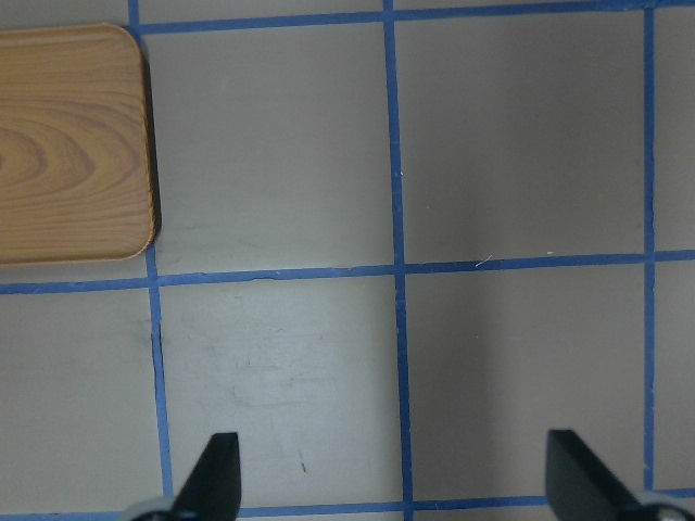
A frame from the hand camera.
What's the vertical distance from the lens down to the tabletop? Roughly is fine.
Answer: 49cm.
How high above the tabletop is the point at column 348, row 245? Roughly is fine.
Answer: 0cm.
